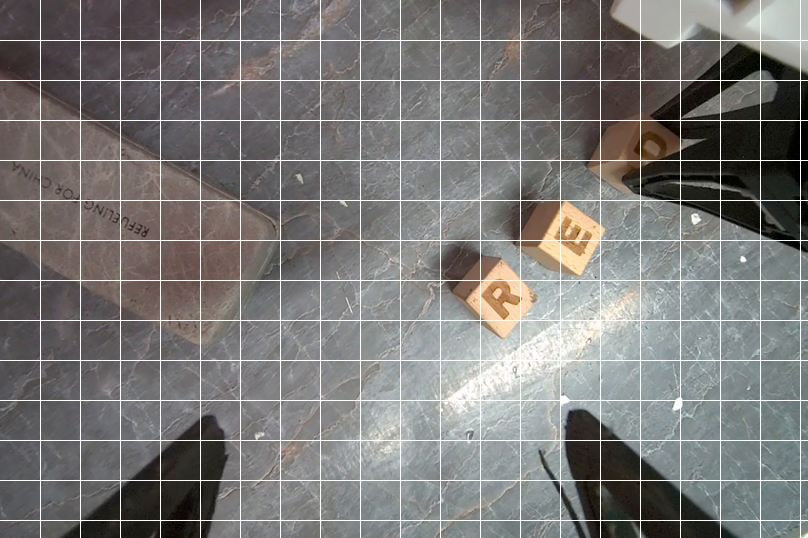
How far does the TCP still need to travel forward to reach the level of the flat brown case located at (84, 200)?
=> 9.3 cm.
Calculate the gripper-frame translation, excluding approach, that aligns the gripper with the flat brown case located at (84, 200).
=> 14.8 cm to the left, 2.6 cm up.
